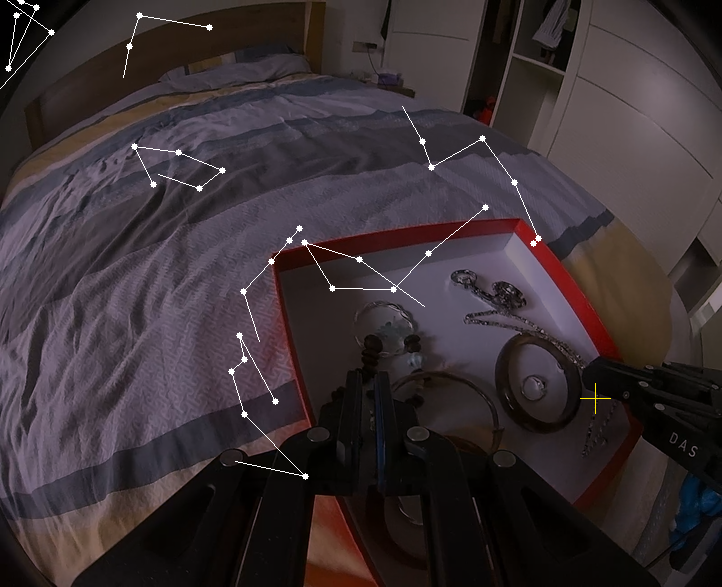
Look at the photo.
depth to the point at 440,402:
14.9 cm.
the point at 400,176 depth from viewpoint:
28.3 cm.
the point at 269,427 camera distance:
12.8 cm.
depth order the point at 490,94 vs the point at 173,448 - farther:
The point at 490,94.
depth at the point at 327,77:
85.3 cm.
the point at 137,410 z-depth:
11.8 cm.
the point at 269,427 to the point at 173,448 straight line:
6.0 cm.
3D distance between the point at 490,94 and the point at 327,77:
98.3 cm.
